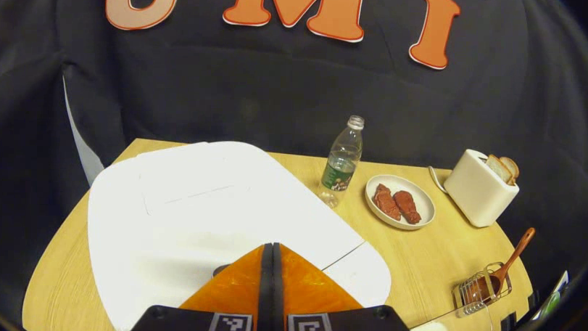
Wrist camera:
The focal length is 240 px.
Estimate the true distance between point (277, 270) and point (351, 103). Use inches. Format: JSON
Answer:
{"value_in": 21.8}
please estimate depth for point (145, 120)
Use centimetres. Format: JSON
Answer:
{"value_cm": 57.7}
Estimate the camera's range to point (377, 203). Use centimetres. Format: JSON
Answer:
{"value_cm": 50.3}
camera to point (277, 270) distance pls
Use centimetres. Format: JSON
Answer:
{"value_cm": 11.2}
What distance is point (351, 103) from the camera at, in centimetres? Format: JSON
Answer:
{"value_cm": 58.0}
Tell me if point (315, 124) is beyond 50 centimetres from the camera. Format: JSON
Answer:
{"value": true}
